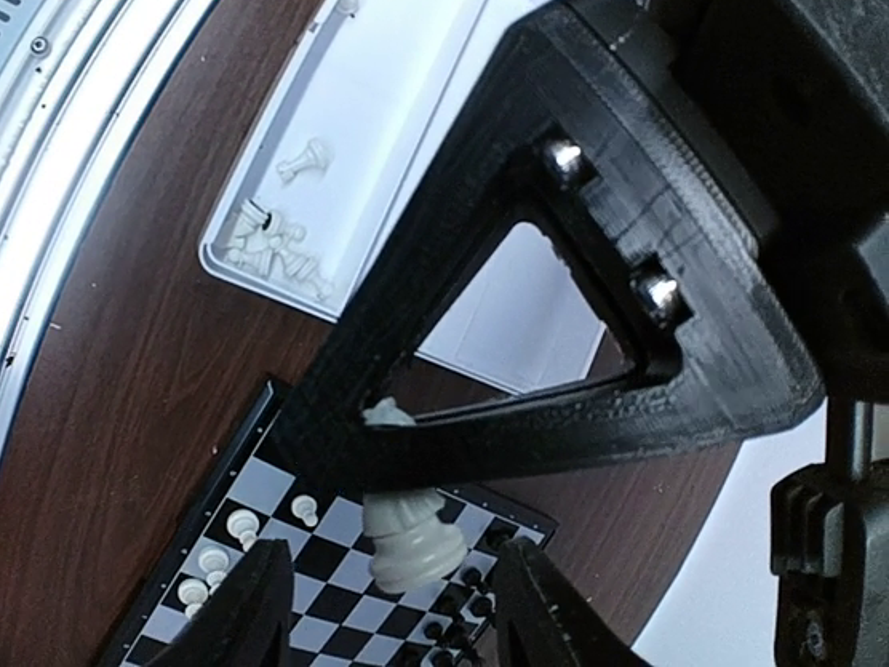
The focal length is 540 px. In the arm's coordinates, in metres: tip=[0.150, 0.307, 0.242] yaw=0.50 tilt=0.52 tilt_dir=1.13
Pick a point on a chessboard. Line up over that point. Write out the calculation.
Chessboard: at (347, 623)
Going straight down, the gripper lands at: (224, 334)
Offset right in the picture ~ 0.061 m
Offset up in the picture ~ -0.222 m
Picture right, in the arm's axes = (cos(yaw), sin(yaw)) = (cos(0.50), sin(0.50)) = (0.878, 0.479)
Picture up, in the arm's axes = (-sin(yaw), cos(yaw)) = (-0.479, 0.878)
Move = offset right * picture right + offset up * picture up = 0.061 * (0.878, 0.479) + (-0.222) * (-0.479, 0.878) = (0.160, -0.166) m
Target = tip + move = (0.150, 0.307) + (0.160, -0.166) = (0.310, 0.141) m
Length of the move = sqrt(0.160**2 + (-0.166)**2) = 0.231 m
Lined up before moving (within 0.02 m)? 0.231 >= 0.02, so no
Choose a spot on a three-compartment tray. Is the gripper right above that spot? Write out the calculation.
Three-compartment tray: at (382, 71)
Going straight down, the gripper lands at: (224, 334)
Offset right in the picture ~ 0.100 m
Offset up in the picture ~ 0.155 m
Picture right, in the arm's axes = (cos(yaw), sin(yaw)) = (cos(0.50), sin(0.50)) = (0.878, 0.479)
Picture up, in the arm's axes = (-sin(yaw), cos(yaw)) = (-0.479, 0.878)
Move = offset right * picture right + offset up * picture up = 0.100 * (0.878, 0.479) + 0.155 * (-0.479, 0.878) = (0.014, 0.184) m
Target = tip + move = (0.150, 0.307) + (0.014, 0.184) = (0.164, 0.491) m
Length of the move = sqrt(0.014**2 + 0.184**2) = 0.185 m
Lined up (within 0.02 m)? 0.185 >= 0.02, so no
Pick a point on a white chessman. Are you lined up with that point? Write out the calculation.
White chessman: at (315, 159)
Going straight down, the gripper lands at: (224, 334)
Offset right in the picture ~ 0.055 m
Offset up in the picture ~ 0.098 m
Picture right, in the arm's axes = (cos(yaw), sin(yaw)) = (cos(0.50), sin(0.50)) = (0.878, 0.479)
Picture up, in the arm's axes = (-sin(yaw), cos(yaw)) = (-0.479, 0.878)
Move = offset right * picture right + offset up * picture up = 0.055 * (0.878, 0.479) + 0.098 * (-0.479, 0.878) = (0.001, 0.112) m
Target = tip + move = (0.150, 0.307) + (0.001, 0.112) = (0.151, 0.419) m
Length of the move = sqrt(0.001**2 + 0.112**2) = 0.112 m
Lined up (within 0.02 m)? 0.112 >= 0.02, so no
